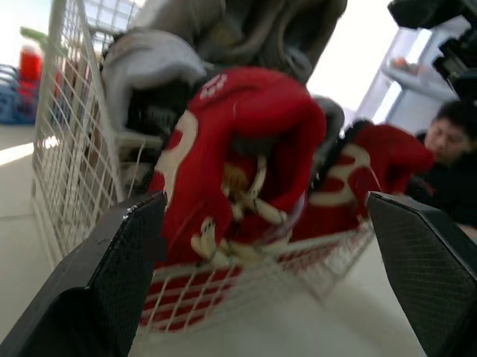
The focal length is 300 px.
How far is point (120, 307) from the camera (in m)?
0.06
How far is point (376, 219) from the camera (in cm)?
9.8
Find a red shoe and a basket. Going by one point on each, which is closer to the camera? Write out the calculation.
Red shoe: pixel (247, 103), depth ≈ 13.2 cm
Basket: pixel (65, 212), depth ≈ 20.3 cm
Depths: 13.2 < 20.3
Answer: red shoe
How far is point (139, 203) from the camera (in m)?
0.08
